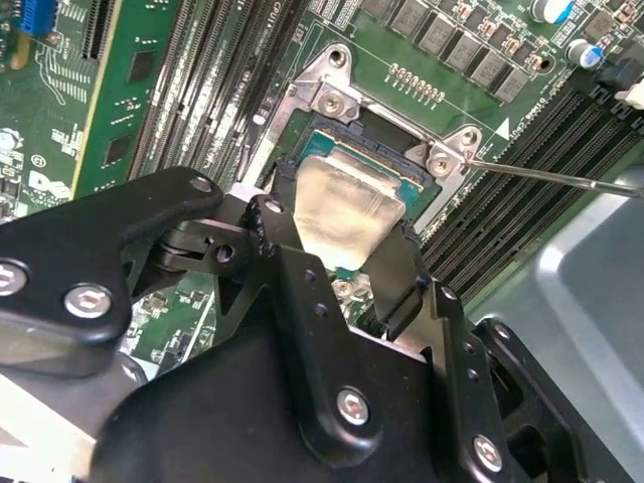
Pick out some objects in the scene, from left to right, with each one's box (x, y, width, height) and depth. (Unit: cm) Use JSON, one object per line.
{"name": "green motherboard", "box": [0, 0, 644, 371], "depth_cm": 11.1}
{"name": "green circuit board card", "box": [0, 0, 180, 216], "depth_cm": 13.8}

